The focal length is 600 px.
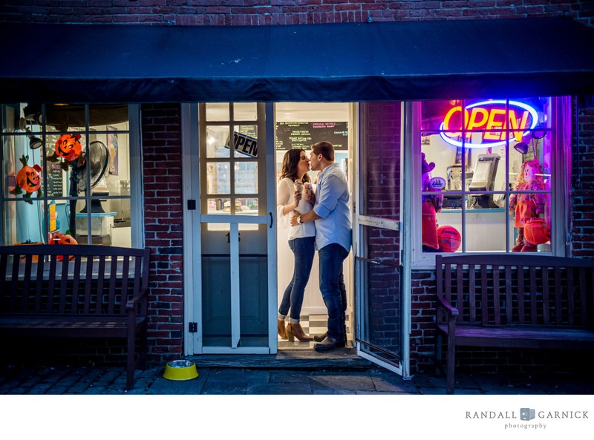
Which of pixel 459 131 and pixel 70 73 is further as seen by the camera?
pixel 459 131

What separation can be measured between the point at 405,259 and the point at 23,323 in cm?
345

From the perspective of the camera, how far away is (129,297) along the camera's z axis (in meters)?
5.91

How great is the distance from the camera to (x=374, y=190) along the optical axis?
5.93 metres

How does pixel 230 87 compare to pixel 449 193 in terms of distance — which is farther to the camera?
pixel 449 193

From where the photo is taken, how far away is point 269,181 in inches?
233

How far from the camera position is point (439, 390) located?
17.4 feet

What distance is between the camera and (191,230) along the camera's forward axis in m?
5.86

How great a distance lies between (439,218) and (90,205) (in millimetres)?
3399

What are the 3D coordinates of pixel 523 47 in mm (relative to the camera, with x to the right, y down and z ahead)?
(1866, -1421, 4957)

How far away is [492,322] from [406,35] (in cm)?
270

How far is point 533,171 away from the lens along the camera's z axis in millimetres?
5750

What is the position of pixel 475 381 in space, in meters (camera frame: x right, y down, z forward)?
(1.65, 1.49, 5.55)

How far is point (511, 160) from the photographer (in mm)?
5758

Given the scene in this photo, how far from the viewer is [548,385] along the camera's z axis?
5.46m

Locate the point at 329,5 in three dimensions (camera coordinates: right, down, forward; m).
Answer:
(0.30, -2.01, 5.63)

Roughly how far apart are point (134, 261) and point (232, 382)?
1556mm

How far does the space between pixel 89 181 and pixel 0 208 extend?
0.90 metres

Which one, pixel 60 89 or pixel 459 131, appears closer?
pixel 60 89

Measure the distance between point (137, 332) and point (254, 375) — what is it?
115cm

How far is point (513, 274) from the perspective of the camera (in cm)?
567
